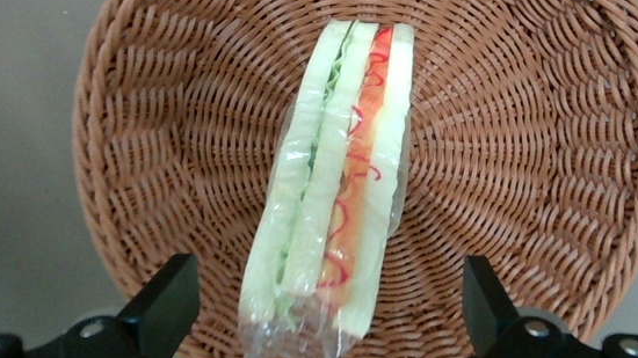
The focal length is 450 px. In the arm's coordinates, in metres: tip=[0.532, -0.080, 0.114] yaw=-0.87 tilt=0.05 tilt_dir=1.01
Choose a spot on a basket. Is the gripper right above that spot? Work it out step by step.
Basket: at (541, 112)
Where the gripper would land: (333, 262)
Error right in the picture ≈ 0.110 m
Error up in the picture ≈ 0.042 m
Picture right, in the arm's axes = (cos(yaw), sin(yaw)) = (cos(-0.87), sin(-0.87)) = (0.645, -0.764)
Picture up, in the arm's axes = (-sin(yaw), cos(yaw)) = (0.764, 0.645)
Move = error right × picture right + error up × picture up = 0.110 × (0.645, -0.764) + 0.042 × (0.764, 0.645) = (0.103, -0.057) m
Goal = tip + move = (0.532, -0.080) + (0.103, -0.057) = (0.635, -0.137) m
Length of the move = √(0.103² + (-0.057)²) = 0.118 m
Lined up (within 0.02 m)? 0.118 ≥ 0.02, so no
